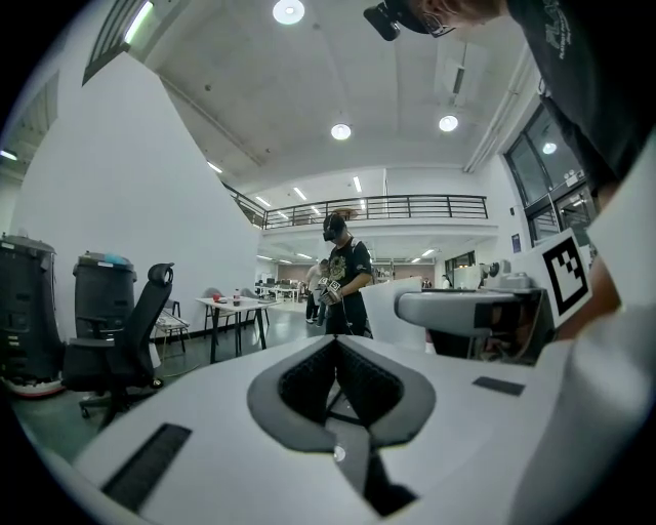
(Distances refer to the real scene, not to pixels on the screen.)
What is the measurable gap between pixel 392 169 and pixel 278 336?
236.94 inches

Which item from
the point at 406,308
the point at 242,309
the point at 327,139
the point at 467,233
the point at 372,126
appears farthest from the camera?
the point at 327,139

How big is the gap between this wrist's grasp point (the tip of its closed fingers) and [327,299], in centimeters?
106.1

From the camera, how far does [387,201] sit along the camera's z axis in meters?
4.576

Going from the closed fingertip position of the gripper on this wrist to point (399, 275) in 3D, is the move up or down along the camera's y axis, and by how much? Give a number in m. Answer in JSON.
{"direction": "down", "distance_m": 0.543}

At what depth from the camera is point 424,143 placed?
13.053 feet

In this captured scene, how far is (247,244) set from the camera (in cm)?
307.4

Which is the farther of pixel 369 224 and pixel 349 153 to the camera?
pixel 349 153

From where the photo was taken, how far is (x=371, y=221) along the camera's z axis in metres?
4.061

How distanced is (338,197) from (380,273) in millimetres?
4844

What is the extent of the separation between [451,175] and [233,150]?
8.014 m

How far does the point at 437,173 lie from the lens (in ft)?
13.948

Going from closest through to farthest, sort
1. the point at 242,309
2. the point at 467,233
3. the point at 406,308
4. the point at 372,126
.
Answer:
1. the point at 406,308
2. the point at 242,309
3. the point at 467,233
4. the point at 372,126

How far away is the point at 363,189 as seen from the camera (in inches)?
261.78

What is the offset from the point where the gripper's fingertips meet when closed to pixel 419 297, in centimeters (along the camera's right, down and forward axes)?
(7.0, -2.3, 1.3)

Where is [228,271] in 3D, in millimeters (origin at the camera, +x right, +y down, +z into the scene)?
(-1868, 158, 2539)

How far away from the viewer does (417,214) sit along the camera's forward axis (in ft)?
13.870

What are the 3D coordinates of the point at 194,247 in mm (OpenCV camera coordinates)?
(-2002, -221, 1850)

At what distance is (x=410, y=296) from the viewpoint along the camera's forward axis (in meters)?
0.130

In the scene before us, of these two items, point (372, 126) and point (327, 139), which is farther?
point (327, 139)

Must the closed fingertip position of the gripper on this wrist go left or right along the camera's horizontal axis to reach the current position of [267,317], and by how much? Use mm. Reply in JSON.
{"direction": "left", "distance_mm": 1340}

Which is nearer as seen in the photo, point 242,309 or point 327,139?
point 242,309

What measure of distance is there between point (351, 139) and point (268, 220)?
4.339 metres

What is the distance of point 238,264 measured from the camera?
2.797 m

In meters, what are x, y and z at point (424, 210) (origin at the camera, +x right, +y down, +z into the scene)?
(2.873, -1.575, 4.137)

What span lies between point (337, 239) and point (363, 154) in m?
5.029

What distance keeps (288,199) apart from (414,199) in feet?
19.728
